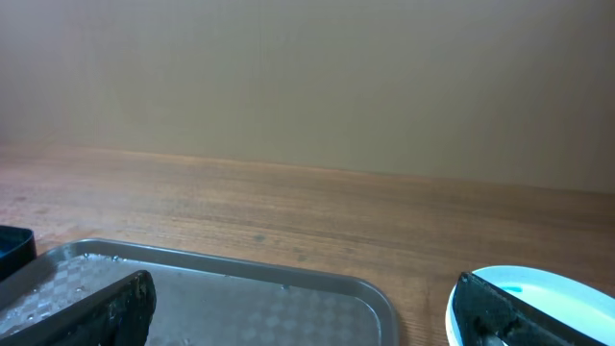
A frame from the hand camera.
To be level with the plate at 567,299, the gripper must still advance 160 mm.
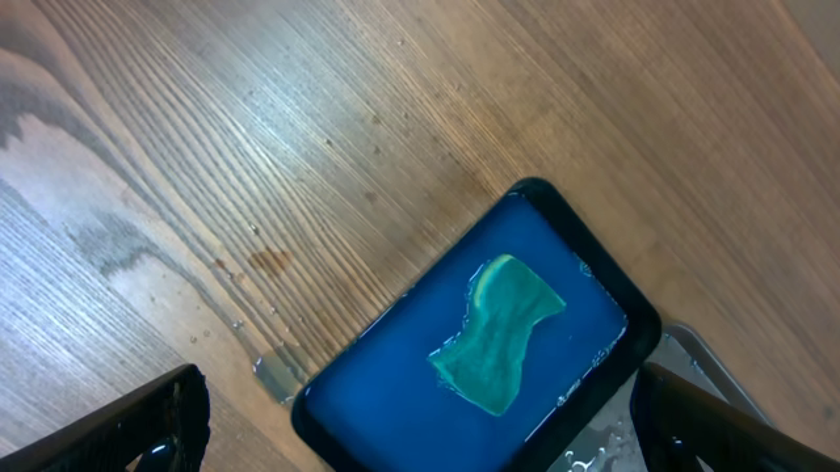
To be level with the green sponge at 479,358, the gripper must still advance 200 mm.
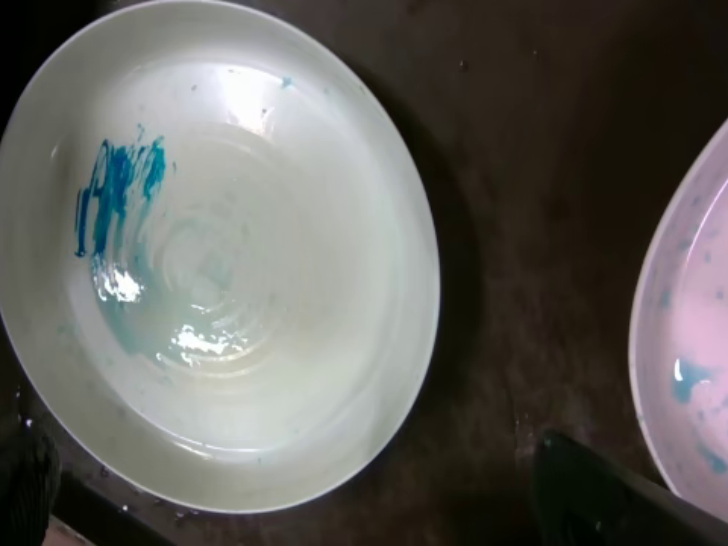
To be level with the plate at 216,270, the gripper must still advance 101 mm.
